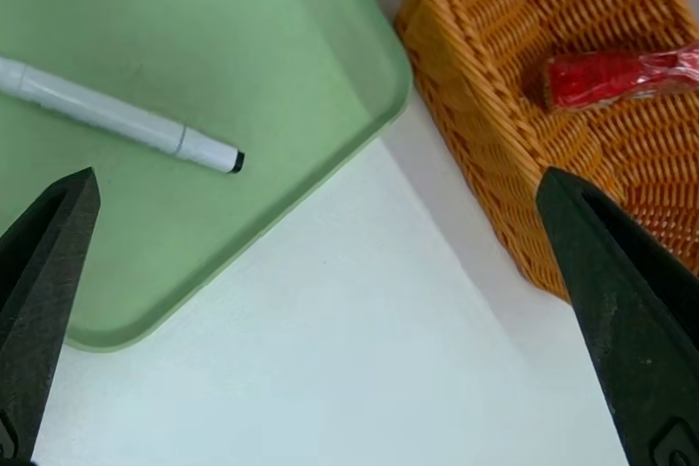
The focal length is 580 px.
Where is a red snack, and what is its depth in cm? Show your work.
Location: (599, 77)
Edges: (626, 52), (630, 97)
Size in the image = √((630 - 626)² + (97 - 52)²) = 45 px
Physical size ≈ 2.9 cm
Distance from the camera = focal length · physical size / size in the image = 580 · 2.9 / 45 = 37.4 cm
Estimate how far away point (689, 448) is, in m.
0.072
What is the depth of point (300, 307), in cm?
33.8
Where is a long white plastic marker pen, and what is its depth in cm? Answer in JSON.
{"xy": [3, 73], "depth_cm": 26.2}
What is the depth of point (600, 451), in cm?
44.2
